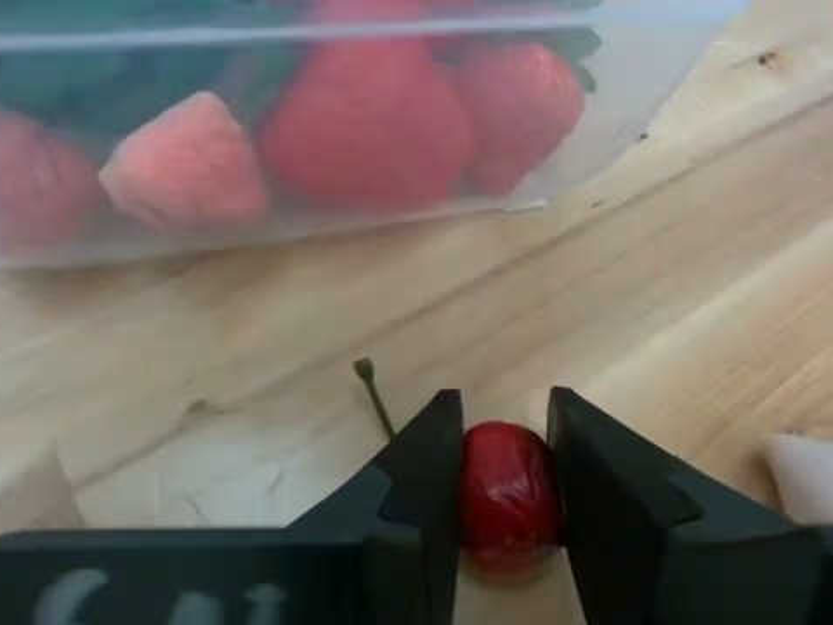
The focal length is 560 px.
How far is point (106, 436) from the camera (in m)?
0.099
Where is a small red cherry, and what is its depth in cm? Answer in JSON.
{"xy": [509, 495], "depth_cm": 8.8}
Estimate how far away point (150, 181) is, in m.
0.091
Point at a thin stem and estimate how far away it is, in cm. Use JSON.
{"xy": [379, 407], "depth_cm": 10.9}
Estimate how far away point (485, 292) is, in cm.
12.7
